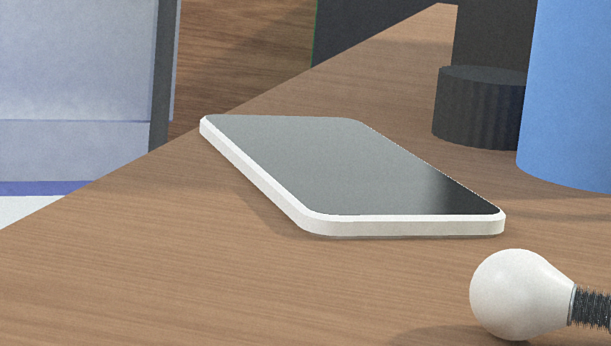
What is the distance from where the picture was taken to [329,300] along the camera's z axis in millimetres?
366

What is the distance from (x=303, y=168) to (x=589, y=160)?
12.3 cm

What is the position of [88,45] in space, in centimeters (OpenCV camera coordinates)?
(-31.1, -18.3, 183.7)

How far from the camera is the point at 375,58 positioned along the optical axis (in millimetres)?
816

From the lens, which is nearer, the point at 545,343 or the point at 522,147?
the point at 545,343

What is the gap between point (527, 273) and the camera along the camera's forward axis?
0.34 meters

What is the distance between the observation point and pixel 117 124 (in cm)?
372.7

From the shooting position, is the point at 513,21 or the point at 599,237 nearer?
the point at 599,237

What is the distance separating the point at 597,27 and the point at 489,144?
9.1 cm

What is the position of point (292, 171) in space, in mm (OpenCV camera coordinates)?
(-5, -1, 476)

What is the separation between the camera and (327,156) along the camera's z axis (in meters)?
0.51

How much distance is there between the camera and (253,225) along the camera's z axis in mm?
432

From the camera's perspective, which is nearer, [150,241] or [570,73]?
[150,241]

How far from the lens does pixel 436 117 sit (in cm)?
59.9

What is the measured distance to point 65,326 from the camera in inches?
12.94

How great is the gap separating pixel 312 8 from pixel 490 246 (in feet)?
8.34

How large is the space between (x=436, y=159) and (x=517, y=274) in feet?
0.72
